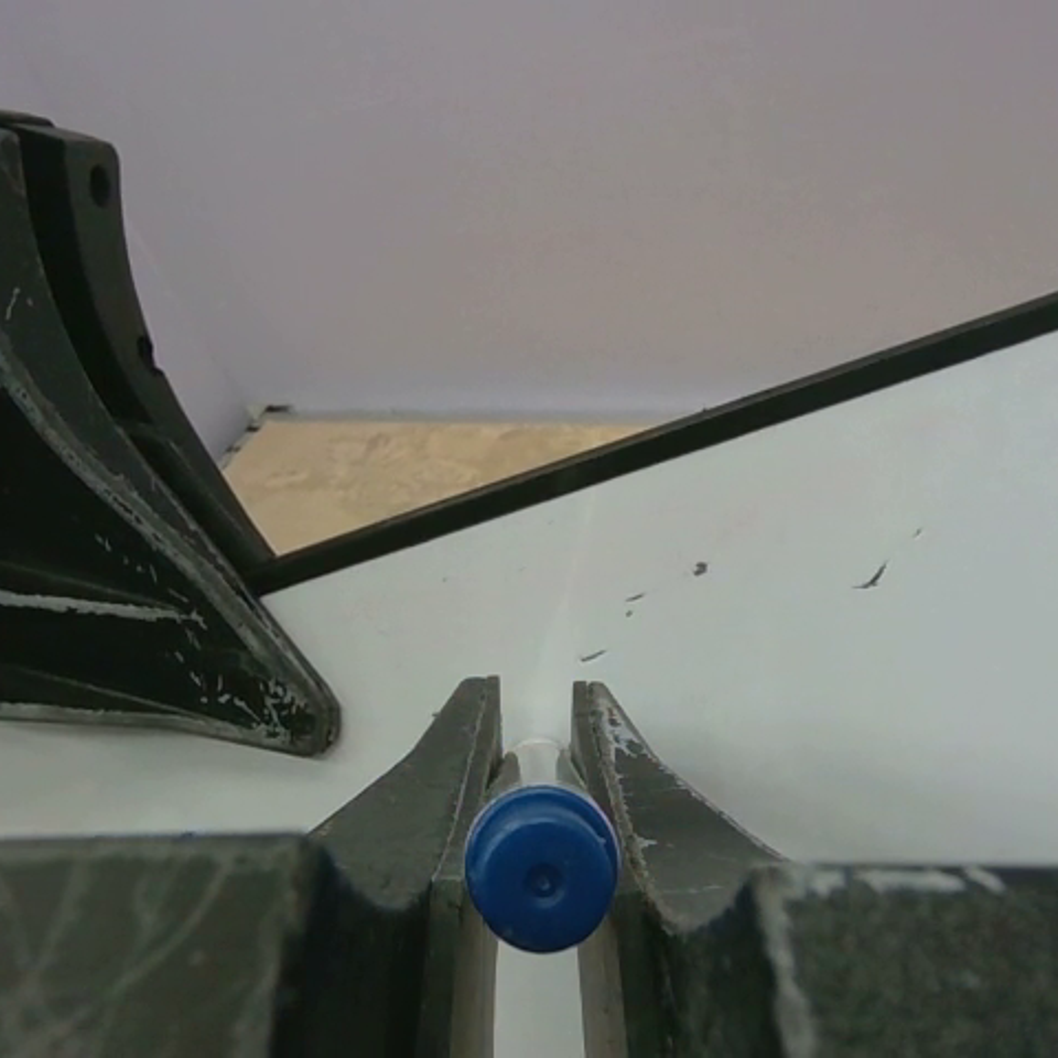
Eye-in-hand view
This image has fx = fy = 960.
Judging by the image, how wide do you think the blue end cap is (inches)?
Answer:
Somewhere near 0.5 inches.
